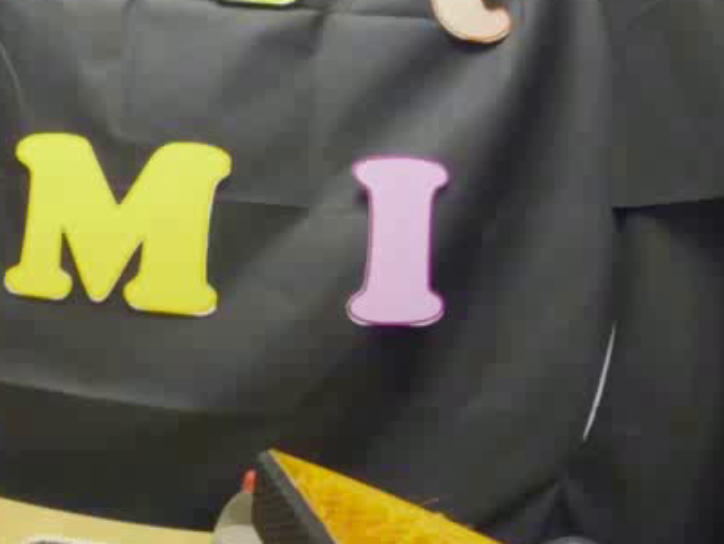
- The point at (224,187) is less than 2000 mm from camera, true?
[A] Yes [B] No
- A
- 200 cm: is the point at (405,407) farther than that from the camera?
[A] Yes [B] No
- B
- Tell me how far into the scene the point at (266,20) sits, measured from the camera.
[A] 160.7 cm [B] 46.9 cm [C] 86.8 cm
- C
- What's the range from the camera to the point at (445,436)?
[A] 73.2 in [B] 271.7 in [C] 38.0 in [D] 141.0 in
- C
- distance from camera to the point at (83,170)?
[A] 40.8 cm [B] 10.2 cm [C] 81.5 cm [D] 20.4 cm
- C
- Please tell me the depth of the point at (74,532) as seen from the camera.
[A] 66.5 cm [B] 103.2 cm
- A
